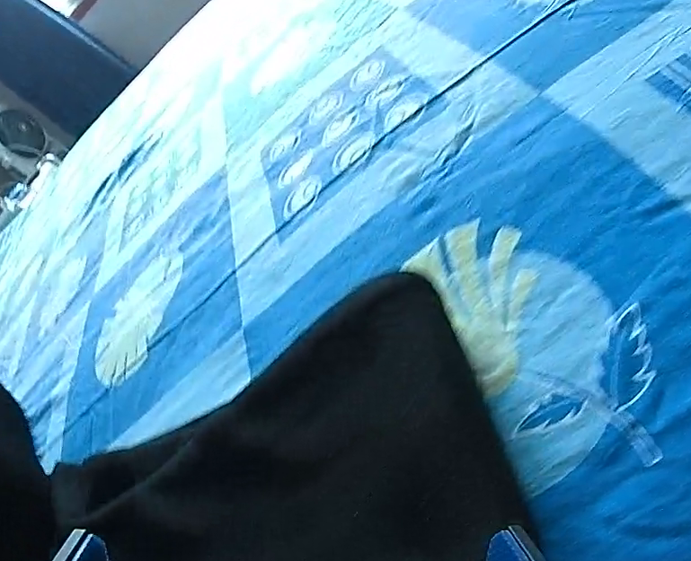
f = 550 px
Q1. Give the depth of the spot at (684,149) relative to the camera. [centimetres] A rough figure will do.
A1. 20 cm

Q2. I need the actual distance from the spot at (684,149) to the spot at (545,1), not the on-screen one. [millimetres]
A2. 187 mm

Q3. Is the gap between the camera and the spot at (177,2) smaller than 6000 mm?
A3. yep

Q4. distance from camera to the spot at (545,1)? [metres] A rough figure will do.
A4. 0.33 m

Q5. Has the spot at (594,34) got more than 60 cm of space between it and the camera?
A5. nope

